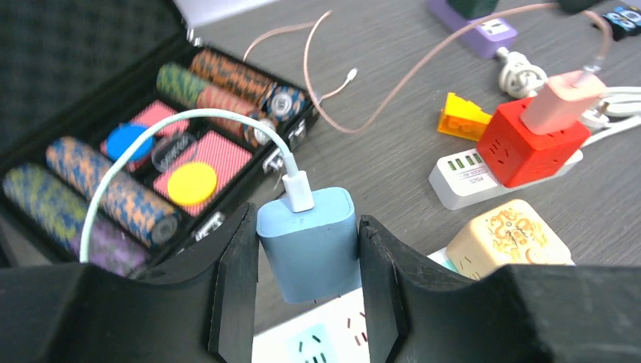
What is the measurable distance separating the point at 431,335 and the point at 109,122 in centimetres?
43.0

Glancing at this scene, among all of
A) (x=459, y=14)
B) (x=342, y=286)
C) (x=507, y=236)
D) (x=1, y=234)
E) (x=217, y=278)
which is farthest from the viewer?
(x=459, y=14)

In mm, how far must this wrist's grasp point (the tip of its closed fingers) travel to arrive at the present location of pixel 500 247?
157

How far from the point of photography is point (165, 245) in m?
0.31

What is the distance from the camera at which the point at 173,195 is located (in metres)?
0.32

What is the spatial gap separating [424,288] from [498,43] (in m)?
0.51

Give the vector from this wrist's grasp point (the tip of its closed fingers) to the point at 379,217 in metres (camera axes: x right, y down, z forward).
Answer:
(0.065, 0.018, 0.191)

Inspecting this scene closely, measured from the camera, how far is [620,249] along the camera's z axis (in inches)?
12.67

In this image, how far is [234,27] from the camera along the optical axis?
518mm

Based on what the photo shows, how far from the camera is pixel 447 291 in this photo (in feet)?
0.16

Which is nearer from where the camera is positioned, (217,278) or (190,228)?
(217,278)

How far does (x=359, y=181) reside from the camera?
36.5cm

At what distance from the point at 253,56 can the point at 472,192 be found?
0.35 metres

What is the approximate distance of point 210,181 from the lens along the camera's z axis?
33.1 cm

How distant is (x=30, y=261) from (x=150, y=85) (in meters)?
0.23

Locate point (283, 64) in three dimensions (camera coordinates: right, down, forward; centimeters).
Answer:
(-5.4, -17.0, 47.0)

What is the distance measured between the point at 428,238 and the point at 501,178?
9.2cm

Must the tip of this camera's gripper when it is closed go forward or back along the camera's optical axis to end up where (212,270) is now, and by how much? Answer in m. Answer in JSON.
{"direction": "back", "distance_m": 0.070}

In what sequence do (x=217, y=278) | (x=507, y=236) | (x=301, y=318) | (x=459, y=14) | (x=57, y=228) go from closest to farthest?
1. (x=217, y=278)
2. (x=507, y=236)
3. (x=301, y=318)
4. (x=57, y=228)
5. (x=459, y=14)

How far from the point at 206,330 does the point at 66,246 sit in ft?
0.98

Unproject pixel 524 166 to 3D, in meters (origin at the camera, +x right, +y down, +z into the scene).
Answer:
(0.184, -0.014, 0.293)

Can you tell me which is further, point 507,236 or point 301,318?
point 301,318

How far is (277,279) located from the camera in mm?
144

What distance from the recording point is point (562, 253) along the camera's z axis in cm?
22.8

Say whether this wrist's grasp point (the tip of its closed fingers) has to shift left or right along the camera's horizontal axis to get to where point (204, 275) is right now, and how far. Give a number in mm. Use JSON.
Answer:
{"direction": "left", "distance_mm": 23}

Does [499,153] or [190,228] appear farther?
[499,153]

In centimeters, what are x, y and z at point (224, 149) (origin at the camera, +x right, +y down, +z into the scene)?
(-10.5, -3.6, 36.0)
